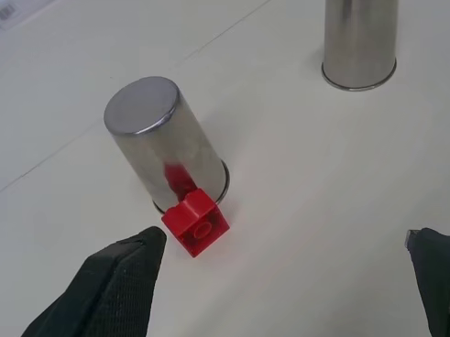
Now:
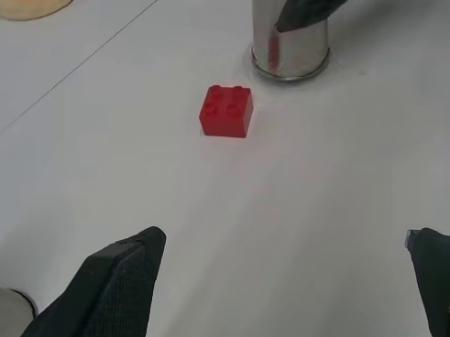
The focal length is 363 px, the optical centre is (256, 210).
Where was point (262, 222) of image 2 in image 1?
[402, 168]
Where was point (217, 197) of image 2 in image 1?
[361, 140]
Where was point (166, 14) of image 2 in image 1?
out of view
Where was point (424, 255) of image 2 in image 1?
on the gripper
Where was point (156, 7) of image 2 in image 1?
out of view
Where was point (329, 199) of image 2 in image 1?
out of view
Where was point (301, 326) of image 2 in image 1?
hidden
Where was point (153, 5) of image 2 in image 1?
out of view
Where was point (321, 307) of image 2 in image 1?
out of view
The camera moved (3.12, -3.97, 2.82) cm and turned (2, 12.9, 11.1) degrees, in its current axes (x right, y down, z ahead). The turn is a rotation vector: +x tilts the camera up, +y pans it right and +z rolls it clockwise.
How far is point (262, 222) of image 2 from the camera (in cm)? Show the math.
Same point in image 1: (402, 168)
Lens distortion: small
With the camera's turn undone = (402, 168) rotated by (-2, -12.9, -11.1) degrees = (305, 165)
Disparity in y = 165 - 222 = -57 px
Pixels from centre = 165 - 210 = -45 px
Depth = (focal length * move down - pixels from centre * move ahead) / disparity = (363 * (-3.97) - (-45) * 2.82) / (-57) = (-1441.11 - (-126.9)) / (-57) = -1314.21 / (-57) = 23.1 cm
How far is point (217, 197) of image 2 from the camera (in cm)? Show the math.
Same point in image 1: (361, 140)
Lens distortion: small
With the camera's turn undone = (361, 140) rotated by (-2, -12.9, -11.1) degrees = (263, 145)
Disparity in y = 145 - 197 = -52 px
Pixels from centre = 145 - 210 = -65 px
Depth = (focal length * move down - pixels from centre * move ahead) / disparity = (363 * (-3.97) - (-65) * 2.82) / (-52) = (-1441.11 - (-183.3)) / (-52) = -1257.81 / (-52) = 24.2 cm
